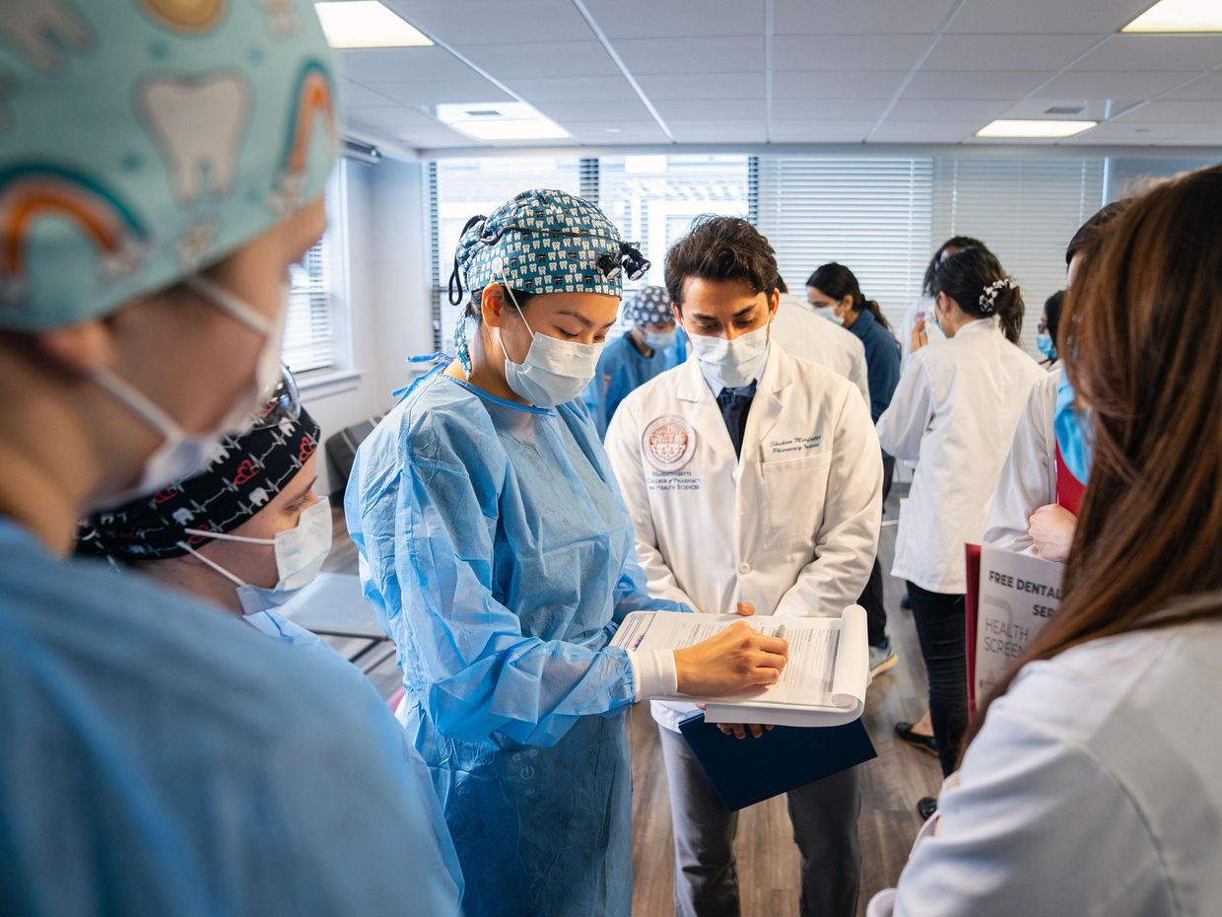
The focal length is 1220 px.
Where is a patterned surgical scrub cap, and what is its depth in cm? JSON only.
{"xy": [205, 497], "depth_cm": 103.2}
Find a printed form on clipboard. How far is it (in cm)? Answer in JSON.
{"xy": [804, 676], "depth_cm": 122.4}
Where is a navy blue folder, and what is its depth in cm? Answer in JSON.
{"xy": [773, 757], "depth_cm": 136.3}
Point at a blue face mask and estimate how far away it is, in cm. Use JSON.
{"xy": [1073, 431], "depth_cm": 102.3}
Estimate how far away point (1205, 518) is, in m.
0.743
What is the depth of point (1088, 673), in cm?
72.7
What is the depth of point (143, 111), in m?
0.558
